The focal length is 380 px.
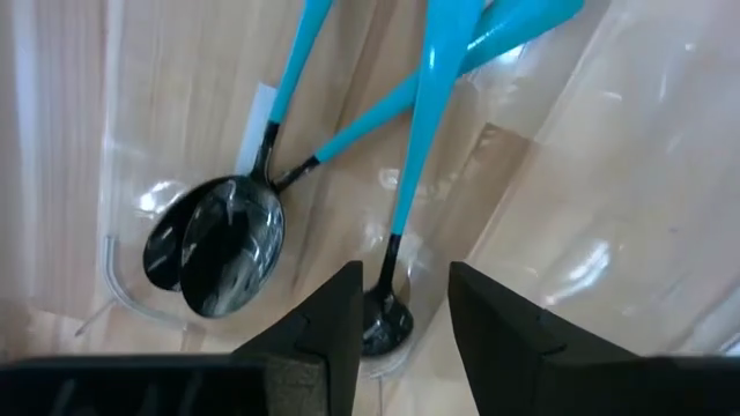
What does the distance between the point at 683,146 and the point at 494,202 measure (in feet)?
0.226

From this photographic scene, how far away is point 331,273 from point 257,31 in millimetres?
97

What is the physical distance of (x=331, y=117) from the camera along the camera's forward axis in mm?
134

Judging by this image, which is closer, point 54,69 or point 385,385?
point 54,69

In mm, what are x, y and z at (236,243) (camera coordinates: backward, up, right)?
(-129, -11, -47)

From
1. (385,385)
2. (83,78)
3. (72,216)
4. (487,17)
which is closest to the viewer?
(487,17)

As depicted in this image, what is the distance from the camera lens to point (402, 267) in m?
0.160

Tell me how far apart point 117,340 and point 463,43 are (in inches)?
8.05

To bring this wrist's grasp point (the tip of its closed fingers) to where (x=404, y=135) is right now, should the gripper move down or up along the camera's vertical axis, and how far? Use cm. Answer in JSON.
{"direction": "up", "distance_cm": 4.6}

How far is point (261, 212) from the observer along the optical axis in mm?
131

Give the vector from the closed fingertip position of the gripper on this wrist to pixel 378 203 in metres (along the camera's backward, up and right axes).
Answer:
(-0.038, 0.022, -0.008)

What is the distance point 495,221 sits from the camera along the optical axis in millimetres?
149

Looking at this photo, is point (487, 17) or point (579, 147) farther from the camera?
point (579, 147)

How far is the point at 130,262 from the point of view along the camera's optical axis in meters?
0.163

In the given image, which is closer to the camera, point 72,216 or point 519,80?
point 519,80

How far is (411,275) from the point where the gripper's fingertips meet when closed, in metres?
0.053

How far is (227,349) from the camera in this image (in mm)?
184

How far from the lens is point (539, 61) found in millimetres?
123

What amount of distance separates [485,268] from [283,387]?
13.4cm

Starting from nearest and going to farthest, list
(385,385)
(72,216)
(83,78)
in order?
(83,78) → (72,216) → (385,385)

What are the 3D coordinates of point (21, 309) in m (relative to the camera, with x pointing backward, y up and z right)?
(-0.177, -0.047, -0.168)

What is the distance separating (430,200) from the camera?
0.479 feet

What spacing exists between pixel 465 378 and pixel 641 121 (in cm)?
13.7

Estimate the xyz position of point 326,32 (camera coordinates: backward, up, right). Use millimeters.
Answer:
(-122, 58, -15)

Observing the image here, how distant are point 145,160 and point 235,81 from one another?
0.161ft

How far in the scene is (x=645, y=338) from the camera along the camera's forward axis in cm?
17.1

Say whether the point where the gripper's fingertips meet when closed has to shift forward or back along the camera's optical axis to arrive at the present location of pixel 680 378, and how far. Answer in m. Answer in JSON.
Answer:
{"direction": "back", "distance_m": 0.074}
